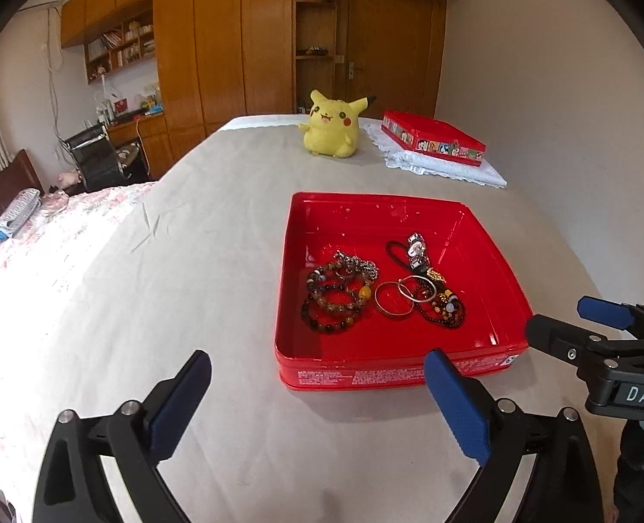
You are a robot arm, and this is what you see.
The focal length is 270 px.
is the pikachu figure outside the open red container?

yes, it's standing behind the container.

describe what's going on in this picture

a shallow red container holding beaded bracelets and metal bangles sits on a pale covered surface, with a yellow pikachu figure and a red box behind it and black and blue gripper jaws around the edges.

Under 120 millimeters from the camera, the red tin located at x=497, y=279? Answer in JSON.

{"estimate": false}

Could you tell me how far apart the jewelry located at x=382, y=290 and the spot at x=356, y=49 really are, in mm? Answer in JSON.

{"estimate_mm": 2527}

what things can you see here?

a red container with bracelets and bangles, a pikachu figure, a red box on a white cloth, a black chair, wooden cabinets, a bed and some gripper jaws.

